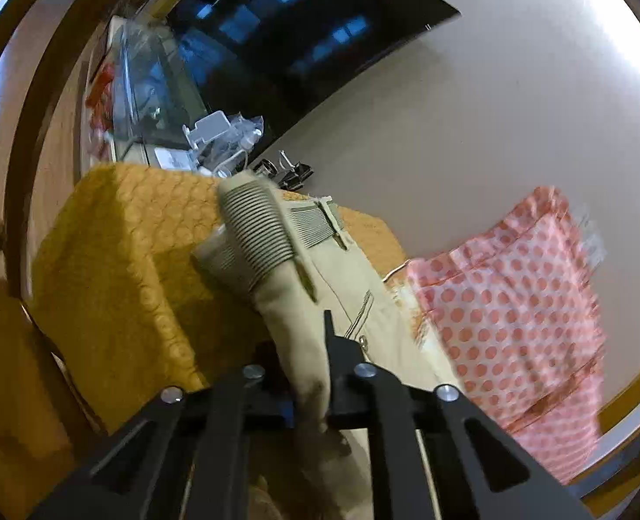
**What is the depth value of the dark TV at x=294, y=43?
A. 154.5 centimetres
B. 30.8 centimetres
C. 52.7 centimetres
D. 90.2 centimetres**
C. 52.7 centimetres

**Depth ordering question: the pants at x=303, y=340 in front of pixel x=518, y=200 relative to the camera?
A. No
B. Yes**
B. Yes

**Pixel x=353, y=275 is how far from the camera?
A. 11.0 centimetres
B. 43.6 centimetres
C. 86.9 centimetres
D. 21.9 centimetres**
D. 21.9 centimetres

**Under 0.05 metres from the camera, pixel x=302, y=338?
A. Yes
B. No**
B. No

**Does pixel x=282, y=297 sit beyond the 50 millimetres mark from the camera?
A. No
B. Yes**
B. Yes

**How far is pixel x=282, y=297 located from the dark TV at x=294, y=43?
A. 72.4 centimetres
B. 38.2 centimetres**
A. 72.4 centimetres

